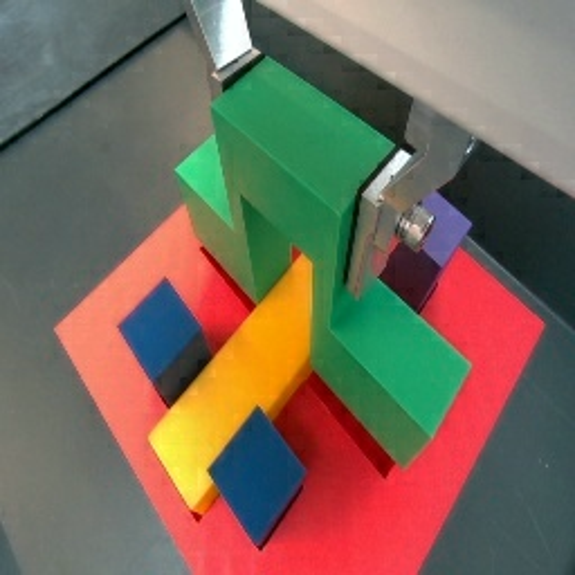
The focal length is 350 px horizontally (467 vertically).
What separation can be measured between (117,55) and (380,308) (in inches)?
15.42

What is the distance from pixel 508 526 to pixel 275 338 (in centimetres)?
19.1

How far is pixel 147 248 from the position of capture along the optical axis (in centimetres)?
25.0

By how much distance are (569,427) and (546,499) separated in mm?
47

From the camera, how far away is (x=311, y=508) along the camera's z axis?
0.190 metres

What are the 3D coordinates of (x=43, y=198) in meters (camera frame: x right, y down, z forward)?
(-0.227, -0.064, 0.333)

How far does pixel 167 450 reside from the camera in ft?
0.569

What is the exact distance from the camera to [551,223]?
261 millimetres

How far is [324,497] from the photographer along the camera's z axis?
0.629 ft

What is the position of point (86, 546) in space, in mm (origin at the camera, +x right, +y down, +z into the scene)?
(-130, 130, 232)

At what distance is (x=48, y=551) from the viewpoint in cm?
23.1

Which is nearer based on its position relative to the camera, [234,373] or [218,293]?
[234,373]

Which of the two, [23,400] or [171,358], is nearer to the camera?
[171,358]

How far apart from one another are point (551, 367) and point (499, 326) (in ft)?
0.293

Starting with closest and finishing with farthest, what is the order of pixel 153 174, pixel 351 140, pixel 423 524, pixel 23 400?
pixel 351 140, pixel 423 524, pixel 23 400, pixel 153 174

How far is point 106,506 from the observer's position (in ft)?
0.789

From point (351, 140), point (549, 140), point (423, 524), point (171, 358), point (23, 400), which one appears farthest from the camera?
point (23, 400)

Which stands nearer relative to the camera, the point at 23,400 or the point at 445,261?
the point at 445,261

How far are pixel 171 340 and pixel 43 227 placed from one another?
0.235 m

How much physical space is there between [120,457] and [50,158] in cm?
24.4

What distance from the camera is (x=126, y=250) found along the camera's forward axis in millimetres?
312

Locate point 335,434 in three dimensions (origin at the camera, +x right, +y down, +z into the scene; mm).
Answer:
(32, 64, 204)

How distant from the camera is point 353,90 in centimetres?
35.7
